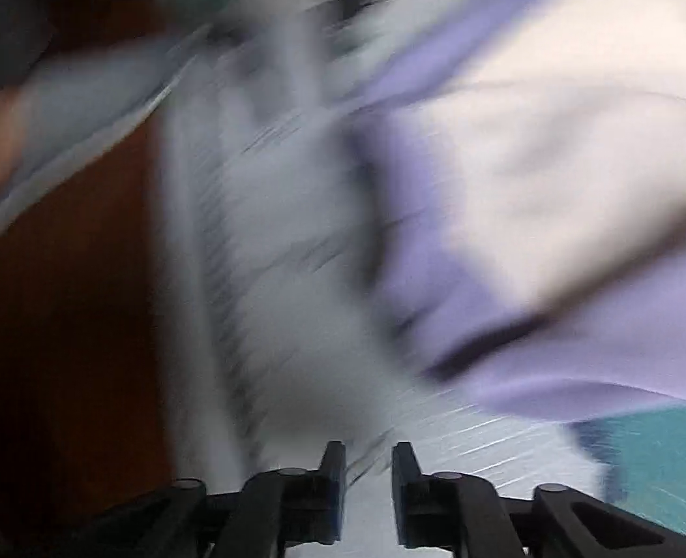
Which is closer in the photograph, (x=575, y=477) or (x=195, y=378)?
(x=575, y=477)

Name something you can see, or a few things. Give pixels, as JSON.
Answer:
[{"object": "garment", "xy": [589, 211]}]

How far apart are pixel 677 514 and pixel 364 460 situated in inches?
5.61

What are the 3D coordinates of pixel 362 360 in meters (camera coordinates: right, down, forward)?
(0.008, 0.036, 0.210)

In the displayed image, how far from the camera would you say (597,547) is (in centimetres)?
5.7

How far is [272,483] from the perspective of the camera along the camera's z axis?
8.9cm

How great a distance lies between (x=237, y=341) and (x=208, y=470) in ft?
0.20

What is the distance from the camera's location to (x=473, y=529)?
6.8 centimetres

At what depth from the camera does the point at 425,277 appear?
0.708ft

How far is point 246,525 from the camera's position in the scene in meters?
0.07

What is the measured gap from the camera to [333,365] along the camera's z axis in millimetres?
212

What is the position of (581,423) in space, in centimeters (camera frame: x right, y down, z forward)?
(10.2, 5.9, 18.1)

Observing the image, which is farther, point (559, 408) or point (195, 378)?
point (195, 378)

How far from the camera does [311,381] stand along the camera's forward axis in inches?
8.26

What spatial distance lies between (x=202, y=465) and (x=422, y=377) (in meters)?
0.11

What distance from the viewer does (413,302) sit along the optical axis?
212 mm

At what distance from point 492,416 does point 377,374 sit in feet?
0.17
